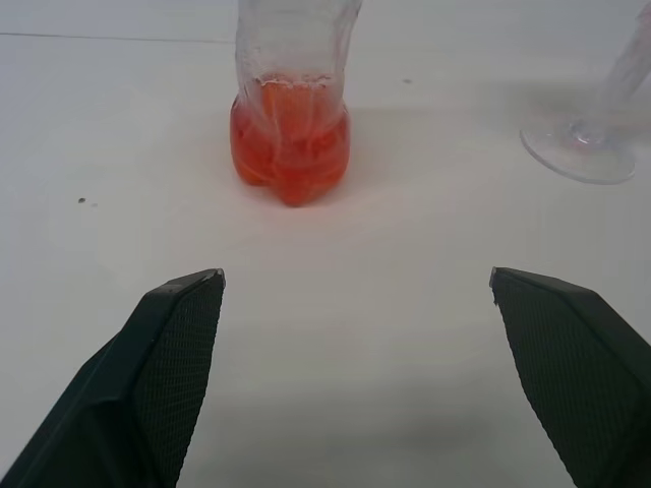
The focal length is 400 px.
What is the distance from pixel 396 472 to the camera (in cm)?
10.6

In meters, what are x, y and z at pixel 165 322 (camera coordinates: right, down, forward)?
(-0.028, 0.014, 0.069)

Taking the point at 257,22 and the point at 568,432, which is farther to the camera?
the point at 257,22

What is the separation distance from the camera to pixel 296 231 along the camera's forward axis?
17.3 cm

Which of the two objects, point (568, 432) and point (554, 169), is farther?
point (554, 169)

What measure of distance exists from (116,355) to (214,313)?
0.109 feet

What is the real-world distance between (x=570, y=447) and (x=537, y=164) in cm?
18.2

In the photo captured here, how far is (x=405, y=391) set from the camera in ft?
0.383

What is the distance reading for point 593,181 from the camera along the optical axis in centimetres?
21.5

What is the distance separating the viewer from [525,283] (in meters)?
0.088

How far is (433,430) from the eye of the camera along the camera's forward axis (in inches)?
4.25

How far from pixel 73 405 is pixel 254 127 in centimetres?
13.2

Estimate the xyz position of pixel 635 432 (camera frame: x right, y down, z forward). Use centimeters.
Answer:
(4.8, 3.0, 6.2)

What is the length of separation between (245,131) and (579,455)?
0.508 feet

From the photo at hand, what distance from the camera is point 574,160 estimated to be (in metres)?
0.224

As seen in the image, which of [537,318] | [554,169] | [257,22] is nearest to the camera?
[537,318]

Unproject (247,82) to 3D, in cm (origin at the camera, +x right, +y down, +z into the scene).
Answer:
(-3.1, -6.3, 15.6)

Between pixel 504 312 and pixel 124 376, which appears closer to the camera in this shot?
pixel 124 376

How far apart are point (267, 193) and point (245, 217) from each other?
0.055 feet

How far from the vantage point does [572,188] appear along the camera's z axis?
0.210m

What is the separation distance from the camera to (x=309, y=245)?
0.168 metres

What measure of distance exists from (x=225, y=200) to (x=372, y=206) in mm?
67

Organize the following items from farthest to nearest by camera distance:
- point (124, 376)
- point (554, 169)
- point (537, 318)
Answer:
1. point (554, 169)
2. point (537, 318)
3. point (124, 376)
